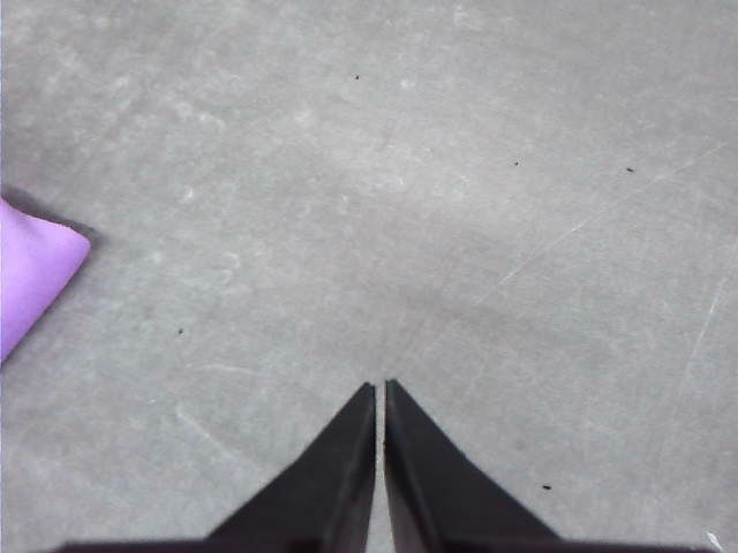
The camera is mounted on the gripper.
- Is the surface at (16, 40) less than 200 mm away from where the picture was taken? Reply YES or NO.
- NO
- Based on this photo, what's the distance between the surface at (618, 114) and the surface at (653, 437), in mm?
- 250 mm
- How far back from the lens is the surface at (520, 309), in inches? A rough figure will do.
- 14 in
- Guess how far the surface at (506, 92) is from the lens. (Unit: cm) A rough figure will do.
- 42 cm
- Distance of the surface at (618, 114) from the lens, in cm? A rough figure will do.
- 42 cm
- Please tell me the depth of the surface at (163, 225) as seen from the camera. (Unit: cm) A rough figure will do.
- 36 cm
